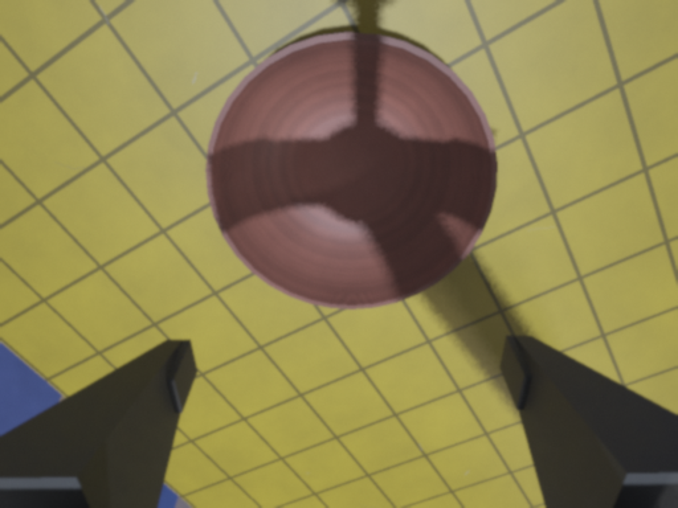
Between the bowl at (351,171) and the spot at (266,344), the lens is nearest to the bowl at (351,171).
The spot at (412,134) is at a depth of 28.6 centimetres.
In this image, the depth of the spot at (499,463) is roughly 43.3 centimetres.
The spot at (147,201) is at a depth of 31.7 centimetres.
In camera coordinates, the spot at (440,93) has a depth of 25.4 centimetres.
